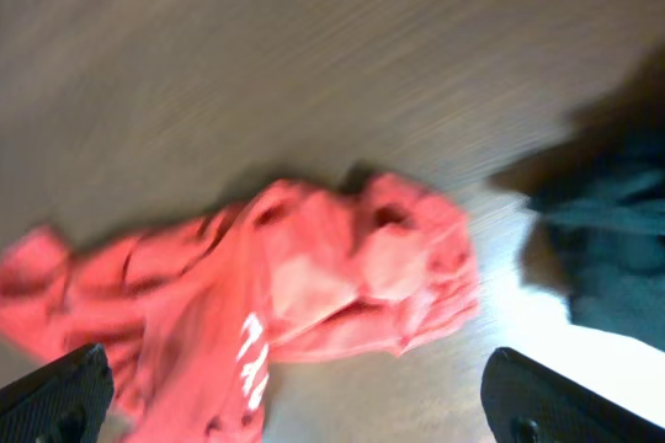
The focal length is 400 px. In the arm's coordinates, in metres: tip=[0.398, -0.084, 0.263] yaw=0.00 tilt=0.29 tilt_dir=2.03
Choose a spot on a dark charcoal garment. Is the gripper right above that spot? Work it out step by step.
Dark charcoal garment: pixel (628, 240)
Going straight down, the gripper lands at: (338, 210)
Error right in the image ≈ 0.216 m
Error up in the image ≈ -0.014 m
Image right, in the arm's axes = (cos(yaw), sin(yaw)) = (cos(0.00), sin(0.00)) = (1.000, 0.000)
Image up, in the arm's axes = (-sin(yaw), cos(yaw)) = (0.000, 1.000)
Move = error right · image right + error up · image up = 0.216 · (1.000, 0.000) + (-0.014) · (0.000, 1.000) = (0.216, -0.014) m
New position = tip + move = (0.398, -0.084) + (0.216, -0.014) = (0.614, -0.098) m
Length of the move = √(0.216² + (-0.014)²) = 0.216 m
Lined up (within 0.02 m)? 0.216 ≥ 0.02, so no
